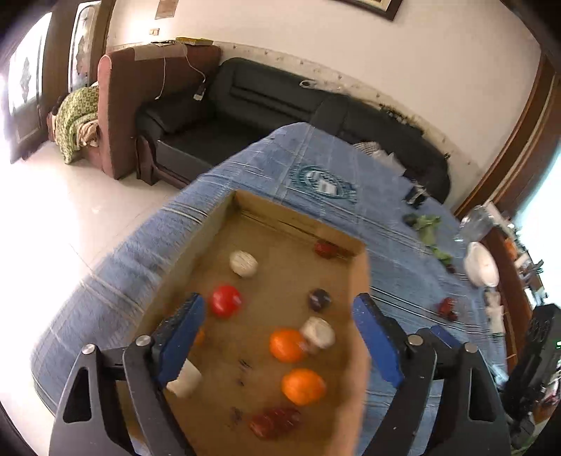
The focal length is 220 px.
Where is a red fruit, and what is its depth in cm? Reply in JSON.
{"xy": [224, 300], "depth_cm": 18.5}
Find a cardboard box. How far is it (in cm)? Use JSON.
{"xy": [281, 236], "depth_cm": 29.4}
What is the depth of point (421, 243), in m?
0.409
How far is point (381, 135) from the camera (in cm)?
112.3
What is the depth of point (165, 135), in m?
1.010
